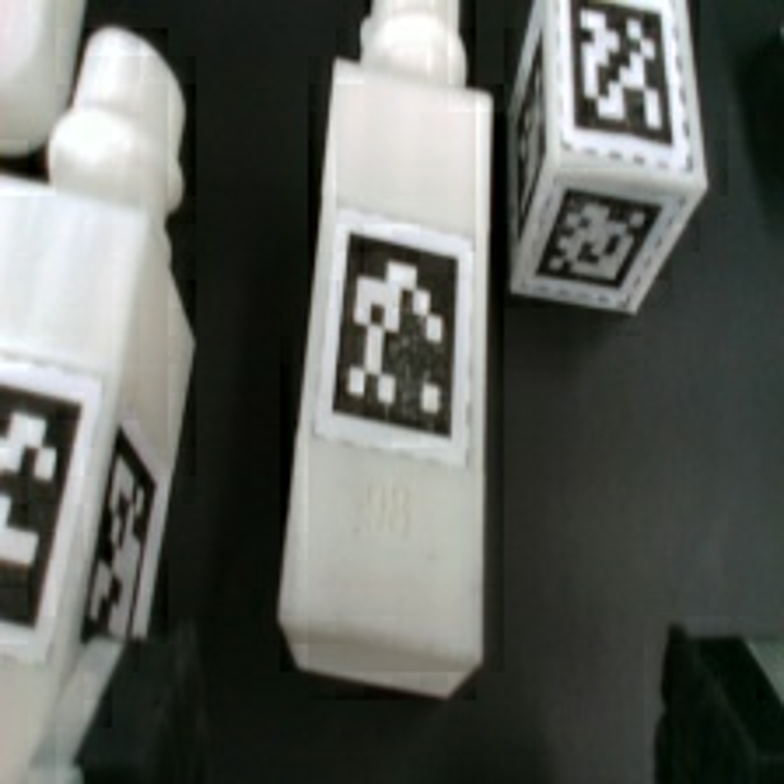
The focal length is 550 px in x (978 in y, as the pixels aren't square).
[request] Moving the small cube at (607,159) horizontally to reach the black-and-white square tag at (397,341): right or left?
A. left
B. right
[reply] A
[request] Is the black-and-white square tag less than 5 centimetres in width?
A. No
B. Yes
[reply] B
[request] Which direction on screen, down or up, brings the small cube at (607,159) to the black-and-white square tag?
A. down
B. up
[reply] A
